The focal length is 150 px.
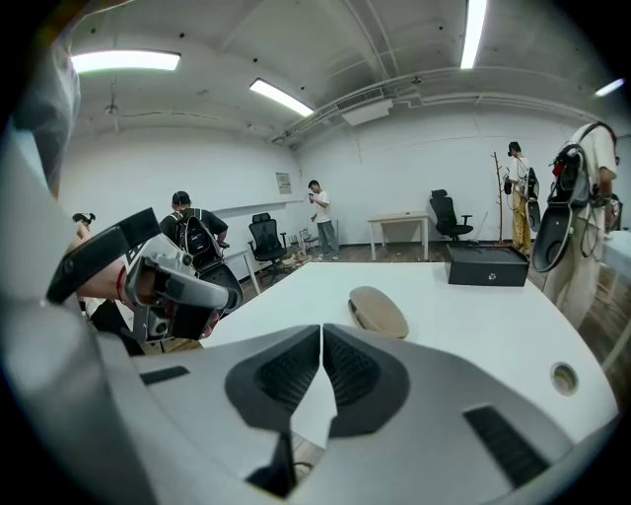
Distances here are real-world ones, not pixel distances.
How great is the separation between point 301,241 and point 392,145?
3.13 metres

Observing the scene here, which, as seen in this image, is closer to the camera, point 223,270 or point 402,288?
point 402,288

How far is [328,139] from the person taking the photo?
10.909ft

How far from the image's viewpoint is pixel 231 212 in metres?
2.59

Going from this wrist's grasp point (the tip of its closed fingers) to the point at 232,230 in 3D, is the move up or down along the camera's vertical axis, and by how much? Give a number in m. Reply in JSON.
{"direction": "up", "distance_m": 0.433}

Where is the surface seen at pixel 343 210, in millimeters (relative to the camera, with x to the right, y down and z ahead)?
(610, -1010, 3719)

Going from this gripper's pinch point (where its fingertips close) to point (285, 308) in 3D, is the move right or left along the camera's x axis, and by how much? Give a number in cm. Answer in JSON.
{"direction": "left", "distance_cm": 9.7}

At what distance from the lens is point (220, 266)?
1.22m

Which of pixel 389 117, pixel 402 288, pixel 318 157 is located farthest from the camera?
pixel 318 157

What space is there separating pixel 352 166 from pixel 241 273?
11.256ft

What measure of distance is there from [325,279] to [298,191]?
3953mm

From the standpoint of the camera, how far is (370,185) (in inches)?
125.56

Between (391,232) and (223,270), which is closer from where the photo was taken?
(223,270)

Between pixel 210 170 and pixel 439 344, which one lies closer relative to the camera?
pixel 439 344

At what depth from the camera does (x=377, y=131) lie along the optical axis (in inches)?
106.38

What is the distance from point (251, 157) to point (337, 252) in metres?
2.90

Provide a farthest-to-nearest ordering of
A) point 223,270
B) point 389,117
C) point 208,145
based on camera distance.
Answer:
point 389,117
point 208,145
point 223,270

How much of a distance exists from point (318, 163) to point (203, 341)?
4256 millimetres

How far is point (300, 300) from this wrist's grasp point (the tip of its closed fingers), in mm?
379

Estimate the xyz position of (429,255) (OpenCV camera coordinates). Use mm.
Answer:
(1926, 102, 2288)

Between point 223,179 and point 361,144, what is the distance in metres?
3.06

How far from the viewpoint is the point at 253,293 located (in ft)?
7.47

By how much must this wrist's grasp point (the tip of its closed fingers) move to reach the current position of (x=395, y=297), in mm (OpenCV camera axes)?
(218, 78, 273)

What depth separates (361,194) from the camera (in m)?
3.37

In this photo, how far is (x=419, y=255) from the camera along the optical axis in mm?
2396

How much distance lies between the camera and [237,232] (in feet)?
8.86

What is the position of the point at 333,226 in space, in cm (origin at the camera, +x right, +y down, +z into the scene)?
(38.0, -64.3, 399.8)
